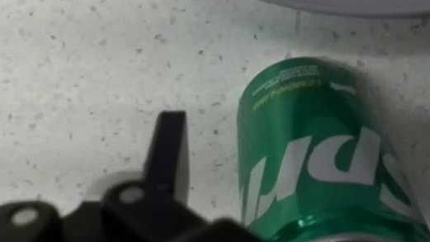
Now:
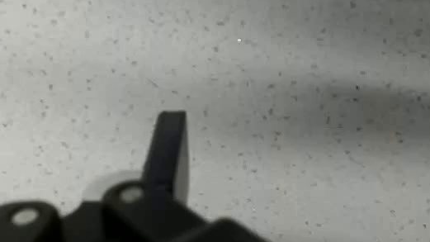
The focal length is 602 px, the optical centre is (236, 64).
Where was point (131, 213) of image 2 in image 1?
on the gripper
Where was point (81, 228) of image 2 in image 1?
on the gripper
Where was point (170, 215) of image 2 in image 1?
on the gripper
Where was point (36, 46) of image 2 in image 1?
[17, 155]
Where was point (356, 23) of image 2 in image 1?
[366, 83]
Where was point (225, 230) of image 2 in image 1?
on the gripper
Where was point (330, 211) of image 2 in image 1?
out of view
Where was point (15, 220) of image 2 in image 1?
on the gripper
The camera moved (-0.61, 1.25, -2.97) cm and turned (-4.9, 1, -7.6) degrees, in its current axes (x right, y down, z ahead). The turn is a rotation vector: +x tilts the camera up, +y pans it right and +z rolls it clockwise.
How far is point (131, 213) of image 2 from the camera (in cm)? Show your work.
Same point in image 1: it moves with the camera, so can't triangulate
Depth ≈ 10.6 cm
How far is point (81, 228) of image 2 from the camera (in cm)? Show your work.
Same point in image 1: it moves with the camera, so can't triangulate
Depth ≈ 11.3 cm
